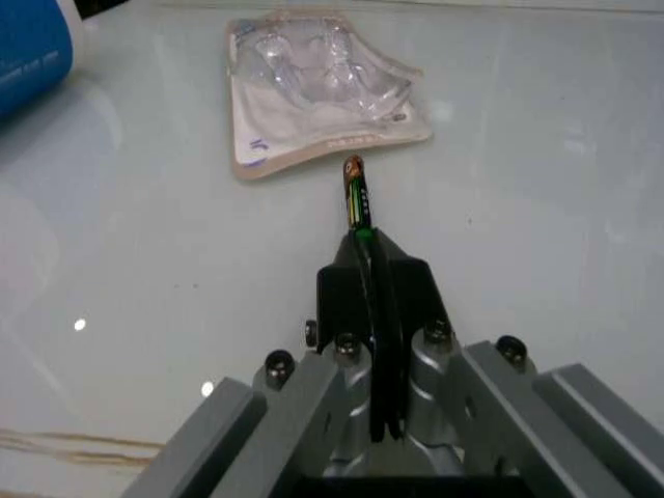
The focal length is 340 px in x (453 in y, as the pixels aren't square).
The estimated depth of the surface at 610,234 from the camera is 12.4 cm.
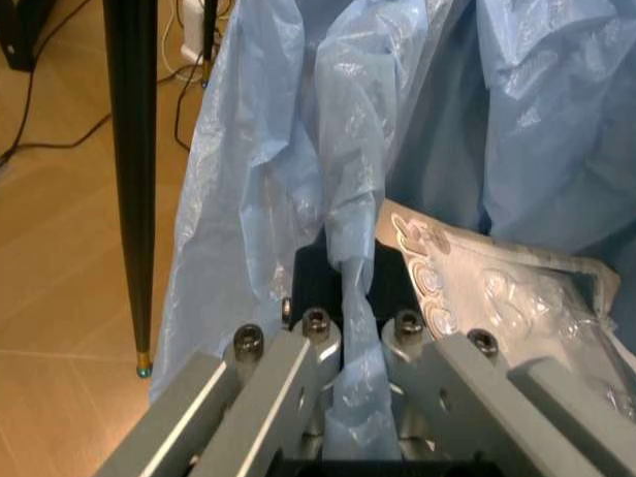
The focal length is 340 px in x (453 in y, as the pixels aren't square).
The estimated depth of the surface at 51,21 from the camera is 111.6 cm.
